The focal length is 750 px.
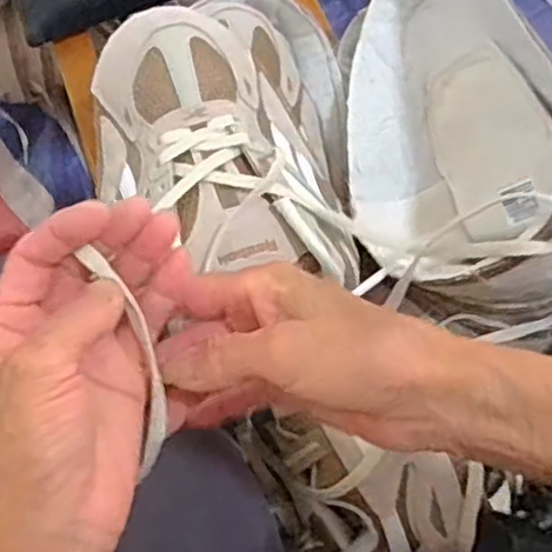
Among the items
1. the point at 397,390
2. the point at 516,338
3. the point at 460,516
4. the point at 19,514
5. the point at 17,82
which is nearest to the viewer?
the point at 19,514

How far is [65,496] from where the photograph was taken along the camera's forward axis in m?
0.262

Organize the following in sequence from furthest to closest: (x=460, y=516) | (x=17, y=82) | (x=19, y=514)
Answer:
(x=17, y=82) > (x=460, y=516) > (x=19, y=514)

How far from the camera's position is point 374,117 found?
0.521 meters

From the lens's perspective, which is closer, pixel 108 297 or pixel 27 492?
pixel 27 492

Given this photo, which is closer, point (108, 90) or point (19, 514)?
point (19, 514)

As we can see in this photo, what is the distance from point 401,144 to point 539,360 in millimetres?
256

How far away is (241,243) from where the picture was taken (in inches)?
16.74

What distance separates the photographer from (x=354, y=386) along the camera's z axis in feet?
0.931

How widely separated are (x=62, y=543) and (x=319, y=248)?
0.711 feet

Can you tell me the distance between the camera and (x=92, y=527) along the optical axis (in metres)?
0.273

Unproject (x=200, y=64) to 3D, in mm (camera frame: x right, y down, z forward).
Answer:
(-46, -131, 451)

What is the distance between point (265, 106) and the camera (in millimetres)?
480

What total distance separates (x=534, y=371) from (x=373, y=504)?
0.583ft

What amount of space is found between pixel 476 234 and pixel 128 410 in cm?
29.3

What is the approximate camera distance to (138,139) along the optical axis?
17.86 inches

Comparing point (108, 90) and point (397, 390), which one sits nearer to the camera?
point (397, 390)

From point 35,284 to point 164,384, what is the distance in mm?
69

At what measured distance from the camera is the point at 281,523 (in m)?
0.494

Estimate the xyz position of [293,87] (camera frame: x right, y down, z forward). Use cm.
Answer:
(1.2, -13.1, 51.8)

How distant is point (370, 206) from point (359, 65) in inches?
4.06

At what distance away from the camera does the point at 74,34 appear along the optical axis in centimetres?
57.4

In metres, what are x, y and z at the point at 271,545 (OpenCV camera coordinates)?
(-0.005, 0.154, 0.453)
